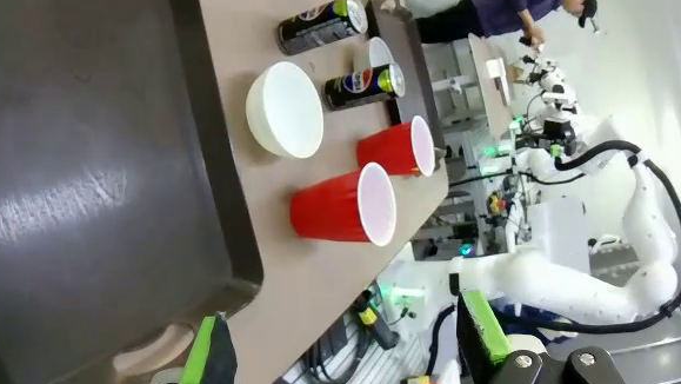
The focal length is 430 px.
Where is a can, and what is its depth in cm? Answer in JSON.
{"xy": [336, 20], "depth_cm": 50.8}
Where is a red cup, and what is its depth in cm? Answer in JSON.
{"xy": [352, 206], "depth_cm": 45.1}
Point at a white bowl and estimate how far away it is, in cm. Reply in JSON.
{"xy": [284, 106], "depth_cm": 47.1}
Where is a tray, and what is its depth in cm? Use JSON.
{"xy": [101, 232], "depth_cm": 29.9}
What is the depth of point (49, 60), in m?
0.279
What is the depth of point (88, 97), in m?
0.306
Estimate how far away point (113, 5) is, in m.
0.338
